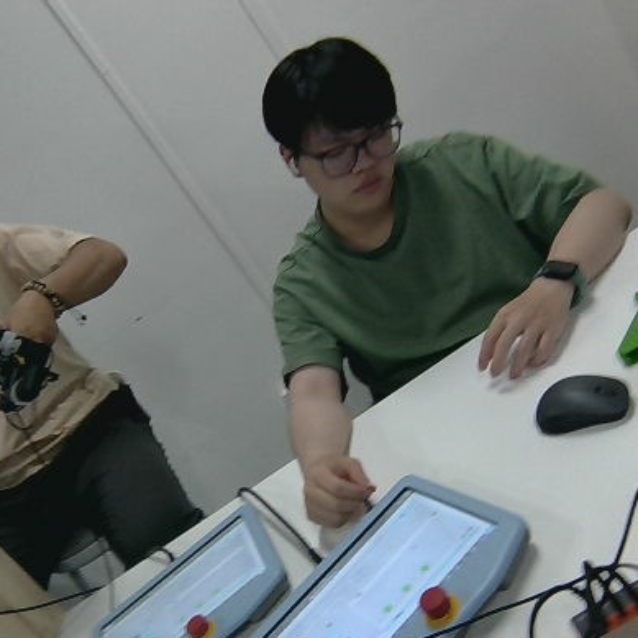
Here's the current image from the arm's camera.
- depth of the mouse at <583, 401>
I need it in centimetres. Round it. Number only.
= 83
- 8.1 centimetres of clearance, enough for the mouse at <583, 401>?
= Yes.
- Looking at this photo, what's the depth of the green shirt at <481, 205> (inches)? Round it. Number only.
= 47
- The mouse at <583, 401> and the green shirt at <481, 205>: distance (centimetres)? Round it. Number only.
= 47
